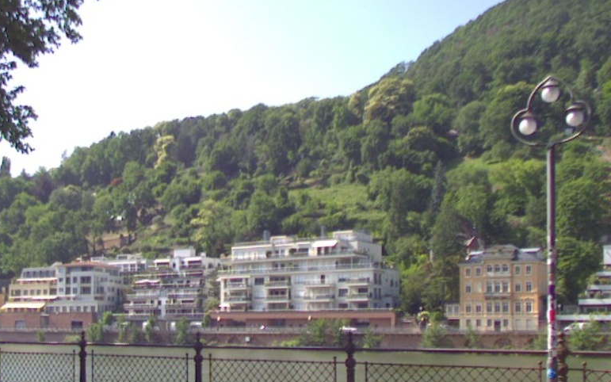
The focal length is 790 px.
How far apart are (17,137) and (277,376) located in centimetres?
1354

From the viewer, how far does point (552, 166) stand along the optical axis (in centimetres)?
896

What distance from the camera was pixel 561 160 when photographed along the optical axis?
29.9ft

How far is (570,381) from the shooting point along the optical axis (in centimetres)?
904

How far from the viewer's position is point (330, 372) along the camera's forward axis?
34.4 feet

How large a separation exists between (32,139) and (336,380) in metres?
14.4

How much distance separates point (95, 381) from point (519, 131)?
7.41 meters

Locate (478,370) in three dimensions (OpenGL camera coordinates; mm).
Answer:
(1984, -2059, -9687)

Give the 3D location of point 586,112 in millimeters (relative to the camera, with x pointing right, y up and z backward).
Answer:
(2789, 727, -9038)

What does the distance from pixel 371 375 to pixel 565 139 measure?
349 centimetres

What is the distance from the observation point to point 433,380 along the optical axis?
32.2 feet

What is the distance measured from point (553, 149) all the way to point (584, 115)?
449mm

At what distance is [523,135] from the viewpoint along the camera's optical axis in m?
9.20

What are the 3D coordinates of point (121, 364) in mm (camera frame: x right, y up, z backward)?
(-2925, -2677, -12277)

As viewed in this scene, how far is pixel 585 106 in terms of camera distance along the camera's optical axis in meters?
9.03

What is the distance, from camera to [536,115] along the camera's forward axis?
9.18 metres

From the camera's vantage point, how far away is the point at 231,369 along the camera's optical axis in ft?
36.8
